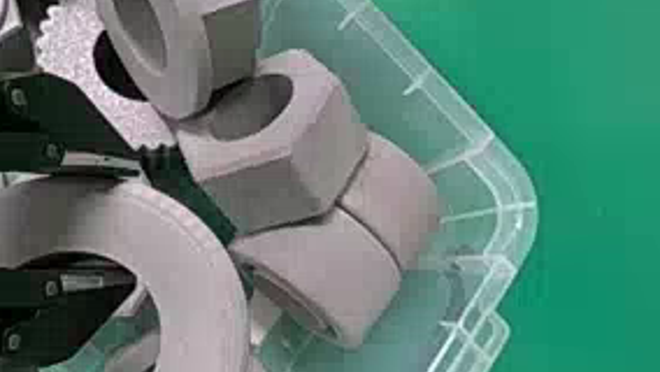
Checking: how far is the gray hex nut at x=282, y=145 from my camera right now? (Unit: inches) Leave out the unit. 9.0
